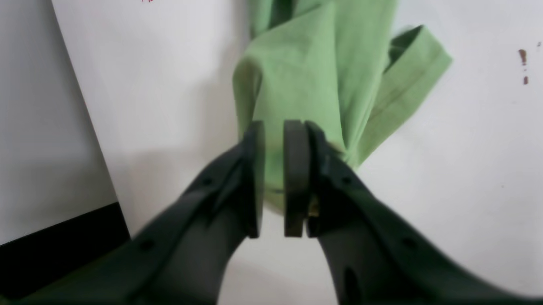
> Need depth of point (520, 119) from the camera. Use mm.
184 mm.
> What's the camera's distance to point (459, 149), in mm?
Depth: 201 mm.
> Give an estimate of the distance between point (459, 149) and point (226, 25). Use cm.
Roughly 22.7 cm in a straight line.
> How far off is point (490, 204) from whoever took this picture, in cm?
Looks like 19.9 cm.
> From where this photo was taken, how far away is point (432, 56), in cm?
18.9 cm or so.
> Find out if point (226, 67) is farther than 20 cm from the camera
yes
